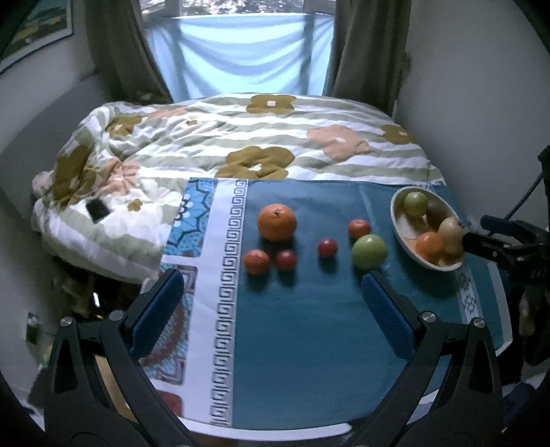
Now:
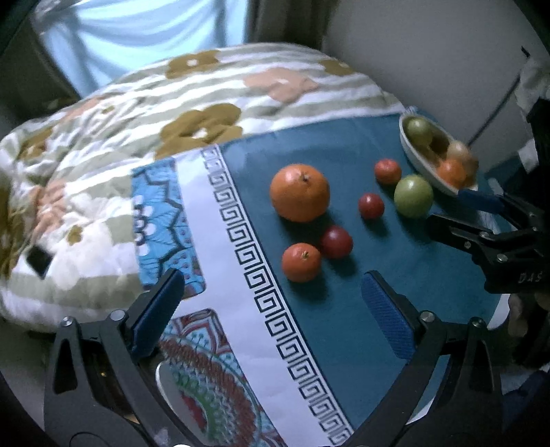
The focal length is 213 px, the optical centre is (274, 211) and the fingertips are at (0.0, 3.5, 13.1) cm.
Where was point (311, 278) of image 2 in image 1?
[258, 275]
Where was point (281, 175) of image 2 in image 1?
[268, 207]
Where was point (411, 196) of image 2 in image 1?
[360, 248]
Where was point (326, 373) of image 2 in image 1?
[237, 339]
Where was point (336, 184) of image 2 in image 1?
[312, 226]
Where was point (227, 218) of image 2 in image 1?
[231, 224]
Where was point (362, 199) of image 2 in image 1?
[322, 240]
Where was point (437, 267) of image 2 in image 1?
[363, 315]
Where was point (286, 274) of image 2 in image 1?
[244, 266]
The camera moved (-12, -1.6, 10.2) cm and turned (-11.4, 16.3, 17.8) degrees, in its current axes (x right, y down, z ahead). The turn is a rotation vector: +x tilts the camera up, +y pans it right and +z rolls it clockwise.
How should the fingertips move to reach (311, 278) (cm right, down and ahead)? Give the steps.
In image 1: (258, 275)
Lens distortion: small
With the camera's turn undone = (258, 275) rotated by (11.4, -16.3, -17.8) degrees = (211, 245)
Shift in x = 211 - 311 = -100 px
Pixels from centre = 211 - 274 = -63 px
Depth = (focal length · move right - pixels from centre · move ahead) / shift = (213 · (-12) - (-63) · 10.2) / (-100) = (-2556 - (-642.6)) / (-100) = -1913.4 / (-100) = 19.1 cm
Right of the camera ≈ 3.6 cm
Down from the camera ≈ 6.4 cm
From the fingertips = (right, down, depth) - fingertips = (3.6, 6.4, 19.1) - (0.0, 3.5, 13.1) = (3.6, 2.9, 6.0) cm
Between the fingers? no
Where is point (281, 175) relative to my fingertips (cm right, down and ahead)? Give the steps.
In image 1: (268, 207)
Lens distortion: small
With the camera's turn undone = (268, 207) rotated by (11.4, -16.3, -17.8) degrees = (197, 175)
Shift in x = 197 - 281 = -84 px
Pixels from centre = 197 - 274 = -77 px
Depth = (focal length · move right - pixels from centre · move ahead) / shift = (213 · (-12) - (-77) · 10.2) / (-84) = (-2556 - (-785.4)) / (-84) = -1770.6 / (-84) = 21.1 cm
Right of the camera = (x - centre x) · depth / focal length = (281 - 274) · 21.1 / 213 = 0.7 cm
Down from the camera = (y - centre y) · depth / focal length = (175 - 211) · 21.1 / 213 = -3.6 cm
From the fingertips = (right, down, depth) - fingertips = (0.7, -3.6, 21.1) - (0.0, 3.5, 13.1) = (0.7, -7.1, 8.0) cm
Between the fingers? no
